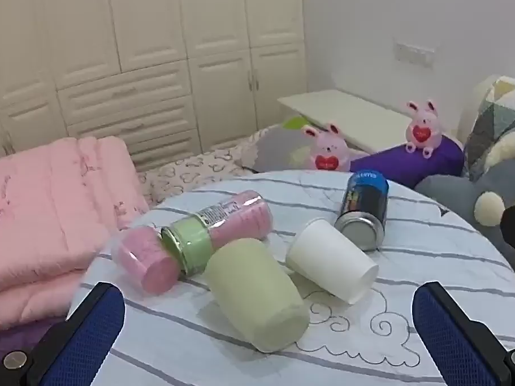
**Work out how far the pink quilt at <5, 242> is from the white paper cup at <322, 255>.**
~84 centimetres

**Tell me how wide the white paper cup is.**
~6 centimetres

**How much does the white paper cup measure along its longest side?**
~10 centimetres

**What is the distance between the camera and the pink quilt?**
~73 centimetres

